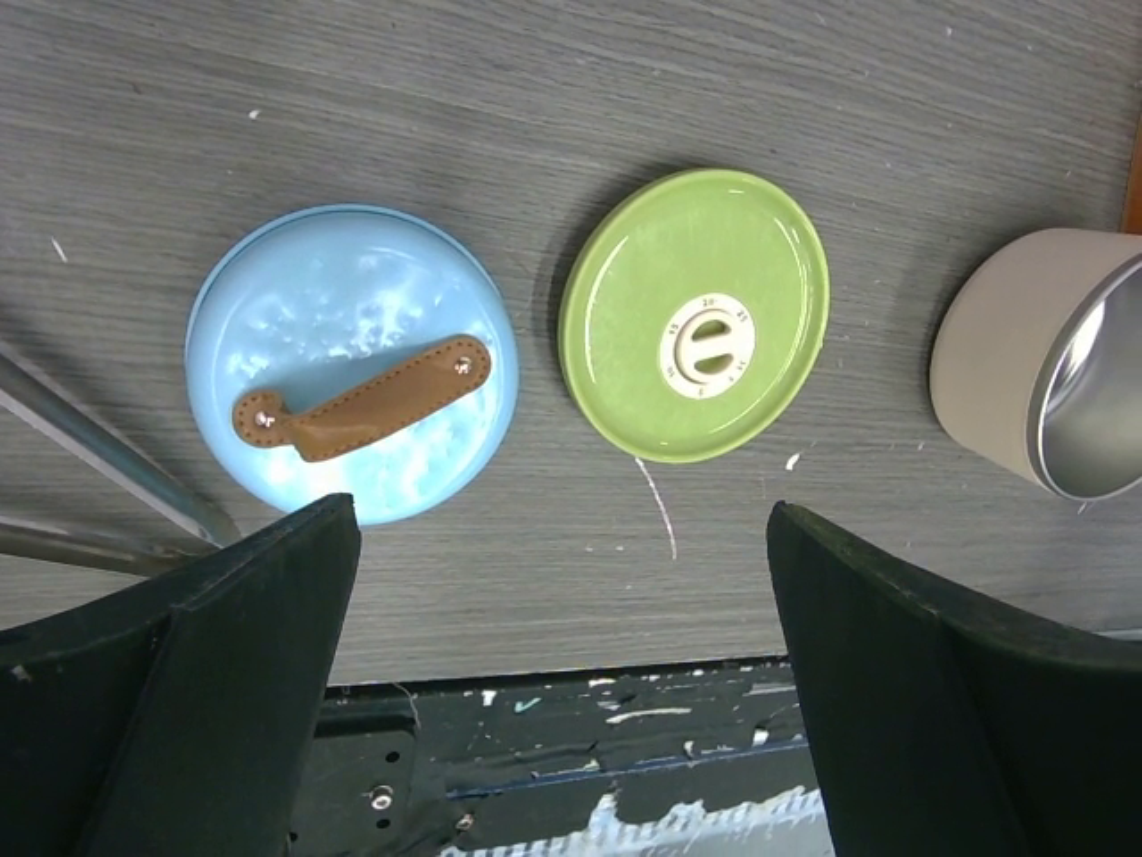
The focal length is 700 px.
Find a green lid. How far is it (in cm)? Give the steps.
Position in the image: (696, 302)
Edge pixels: (589, 420), (800, 209)
Size in the image = sqrt((800 - 589)^2 + (420 - 209)^2) = 298 px
True size ≈ 11.3 cm
Distance = focal length * true size / size in the image = 700 * 11.3 / 298 = 26.5 cm
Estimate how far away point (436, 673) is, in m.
0.31
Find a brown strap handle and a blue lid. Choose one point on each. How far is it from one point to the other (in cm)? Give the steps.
Brown strap handle: pixel (450, 370), depth ≈ 23.0 cm
Blue lid: pixel (334, 293), depth ≈ 21.2 cm
Offset across the image ≈ 3.9 cm
Depth offset = 23.0 - 21.2 = 1.8 cm
Straight-line distance = sqrt(offset across the image^2 + depth offset^2) = sqrt(3.9^2 + 1.8^2) = 4.3 cm
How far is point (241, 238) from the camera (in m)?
0.22
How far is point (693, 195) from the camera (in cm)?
24.9
